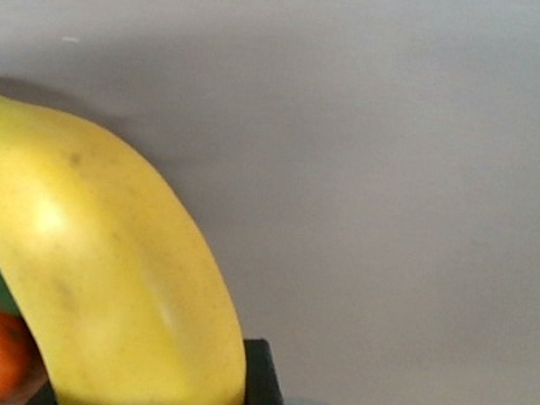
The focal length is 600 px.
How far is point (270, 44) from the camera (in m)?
0.360
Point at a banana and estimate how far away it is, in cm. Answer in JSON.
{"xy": [106, 263], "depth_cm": 11.0}
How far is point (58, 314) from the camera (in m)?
0.114
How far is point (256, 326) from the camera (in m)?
0.412
